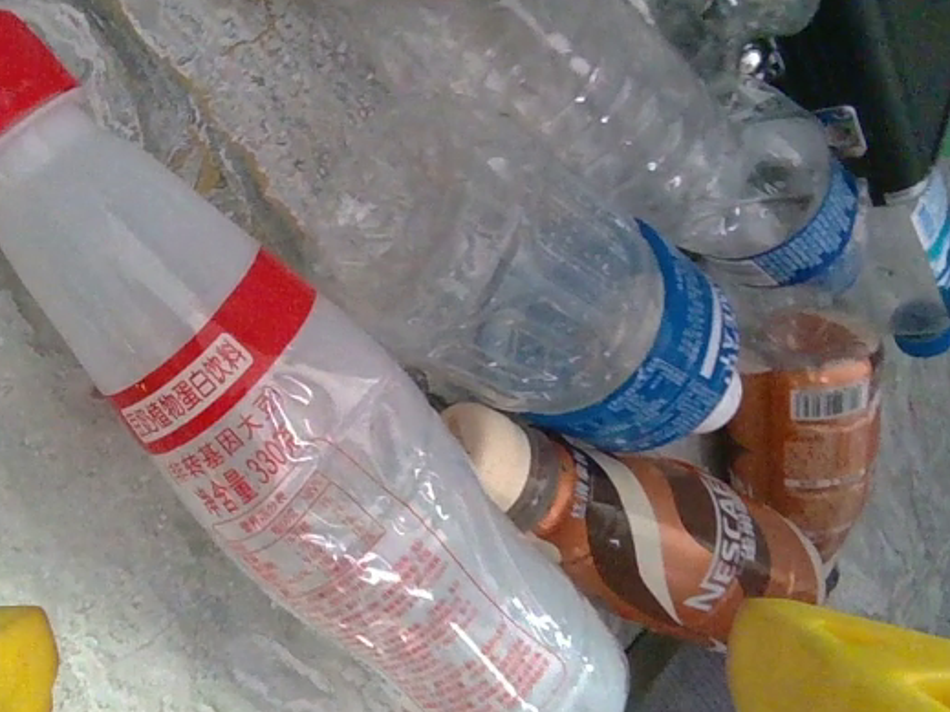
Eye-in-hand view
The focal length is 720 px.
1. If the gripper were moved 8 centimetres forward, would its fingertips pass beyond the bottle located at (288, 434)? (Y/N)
Y
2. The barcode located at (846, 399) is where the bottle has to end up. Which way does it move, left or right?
right
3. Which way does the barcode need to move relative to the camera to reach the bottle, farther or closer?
closer
